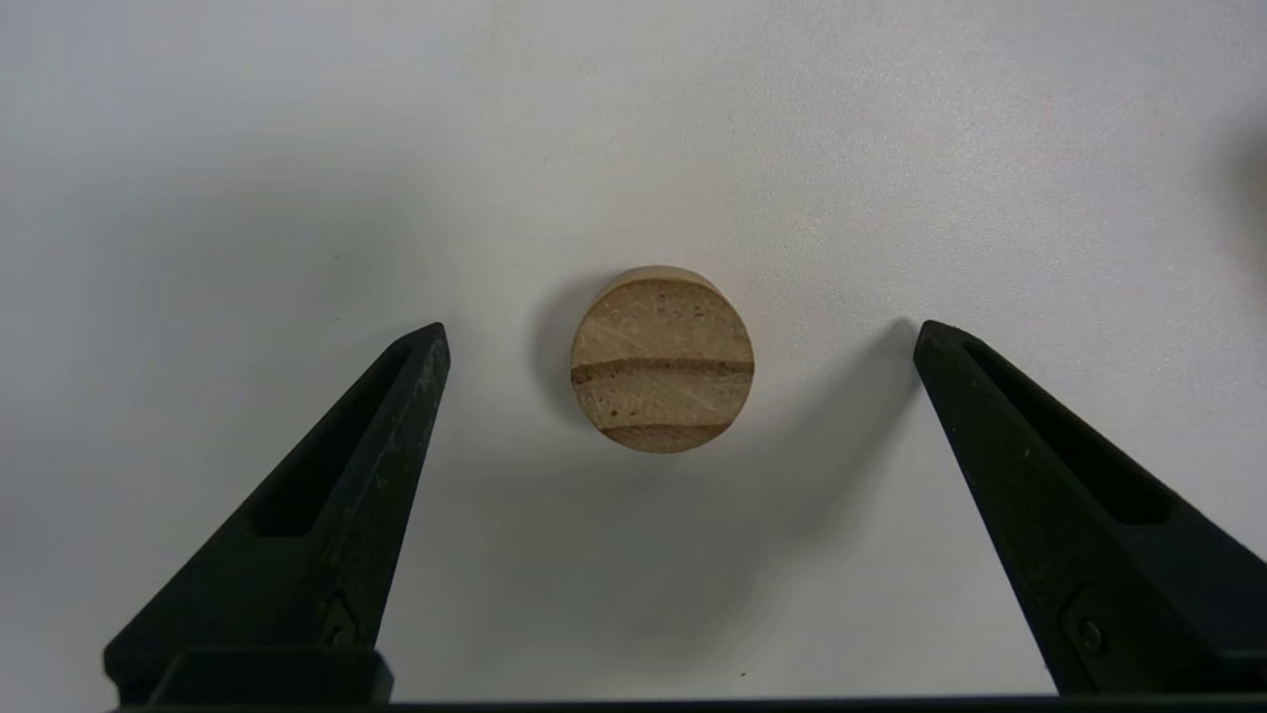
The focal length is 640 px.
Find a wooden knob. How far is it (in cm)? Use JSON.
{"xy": [661, 348], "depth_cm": 11.1}
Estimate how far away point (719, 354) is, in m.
0.111
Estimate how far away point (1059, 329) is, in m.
0.130
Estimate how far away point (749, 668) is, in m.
0.150
